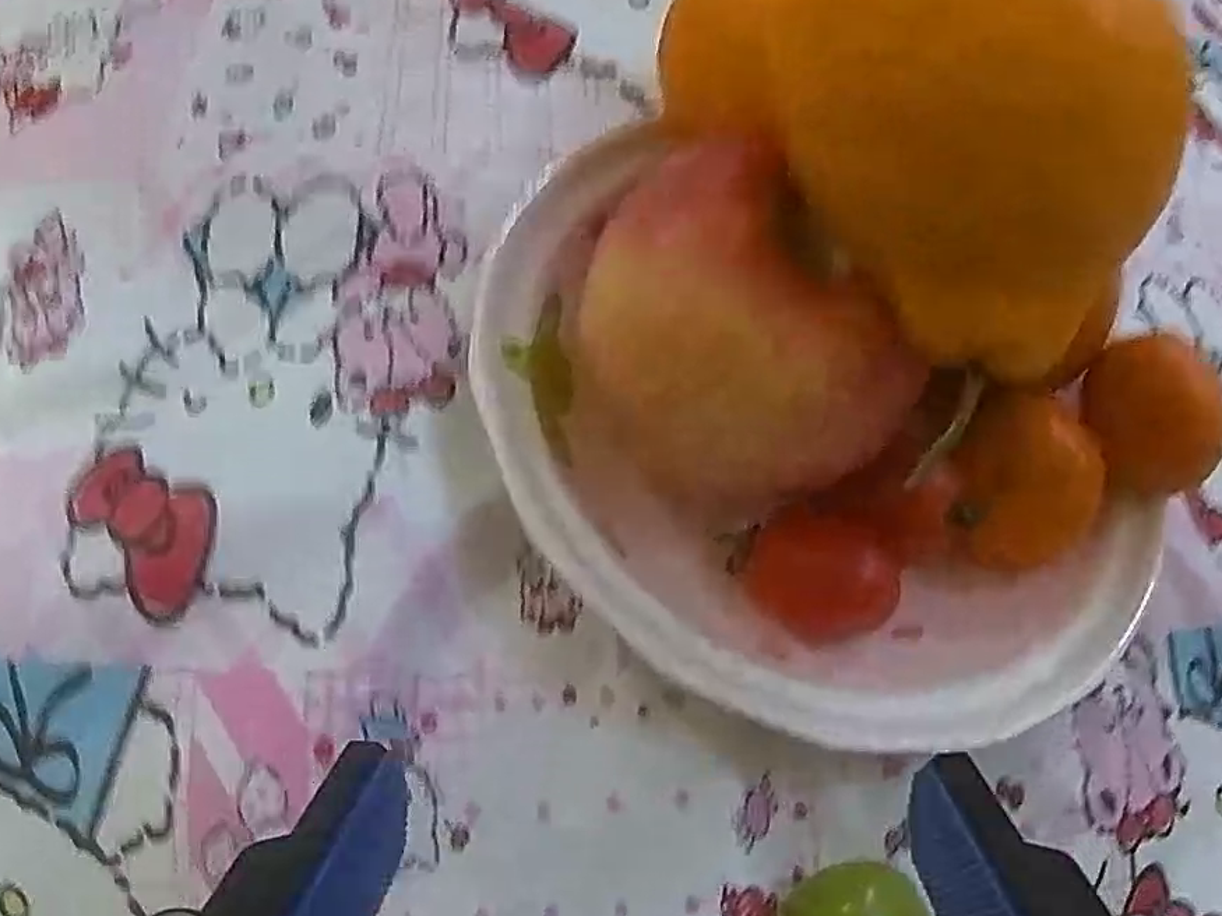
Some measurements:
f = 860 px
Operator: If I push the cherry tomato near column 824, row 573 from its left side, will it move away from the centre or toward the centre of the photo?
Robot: Away from the centre.
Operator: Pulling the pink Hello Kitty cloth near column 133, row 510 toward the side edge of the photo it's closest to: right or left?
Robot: Left.
